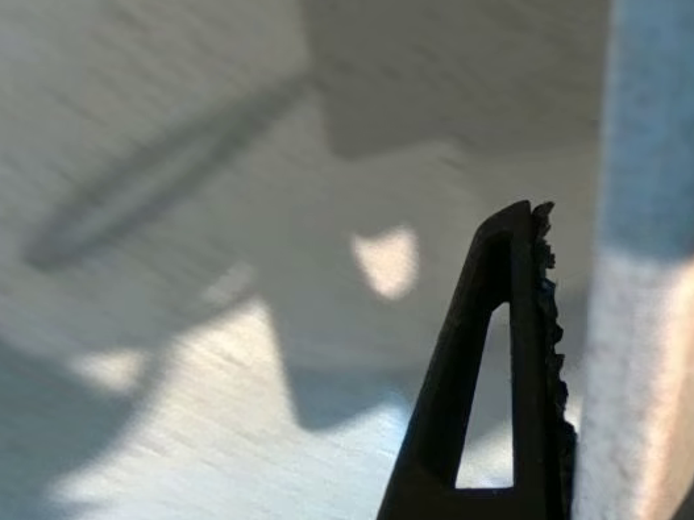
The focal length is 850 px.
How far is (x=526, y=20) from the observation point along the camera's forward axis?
21.8 cm

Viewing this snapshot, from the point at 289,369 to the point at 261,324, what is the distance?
24 mm

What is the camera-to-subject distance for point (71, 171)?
0.672 feet

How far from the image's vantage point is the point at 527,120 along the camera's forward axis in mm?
241

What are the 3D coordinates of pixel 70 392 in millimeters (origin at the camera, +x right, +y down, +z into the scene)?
(-74, 36, 249)

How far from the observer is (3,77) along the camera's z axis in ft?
0.61

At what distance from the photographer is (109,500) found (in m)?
0.28

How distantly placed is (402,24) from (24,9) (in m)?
0.08

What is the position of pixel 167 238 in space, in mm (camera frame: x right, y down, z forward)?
(-44, -5, 226)

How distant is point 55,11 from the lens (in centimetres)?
18.0

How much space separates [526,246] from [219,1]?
10.3 cm

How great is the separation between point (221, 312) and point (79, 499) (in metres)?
0.08

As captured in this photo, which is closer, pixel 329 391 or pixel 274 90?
pixel 274 90

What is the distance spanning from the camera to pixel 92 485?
276 millimetres

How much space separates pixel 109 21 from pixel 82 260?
63 millimetres

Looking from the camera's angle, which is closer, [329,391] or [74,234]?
[74,234]

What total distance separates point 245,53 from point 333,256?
71mm

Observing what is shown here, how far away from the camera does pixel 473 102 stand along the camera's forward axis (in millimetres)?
229

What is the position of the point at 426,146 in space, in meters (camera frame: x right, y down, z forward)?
(0.022, -0.031, 0.234)

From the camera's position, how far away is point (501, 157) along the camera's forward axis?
0.807 ft
